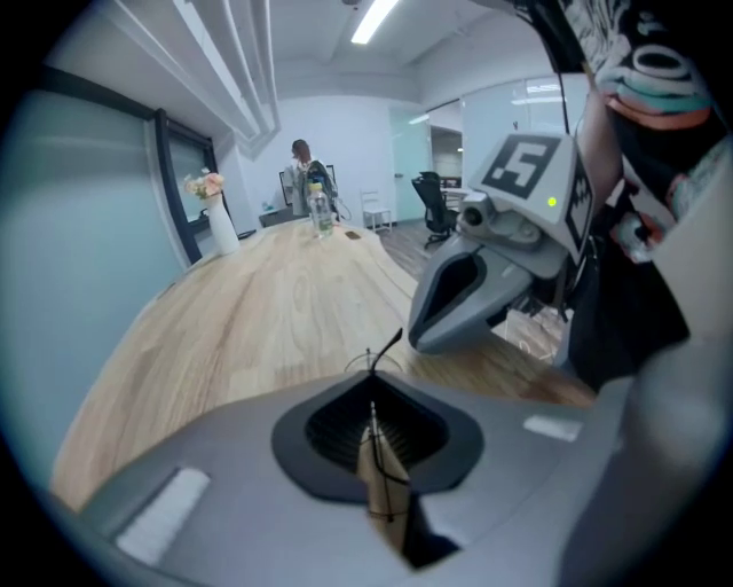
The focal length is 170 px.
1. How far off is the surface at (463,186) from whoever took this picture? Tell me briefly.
The surface at (463,186) sits about 268.4 centimetres away.
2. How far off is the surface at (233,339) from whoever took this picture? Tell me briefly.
19.3 centimetres.
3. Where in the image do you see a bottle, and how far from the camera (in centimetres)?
(321,210), 52.9 centimetres
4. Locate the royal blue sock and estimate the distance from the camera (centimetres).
I don't see a royal blue sock.
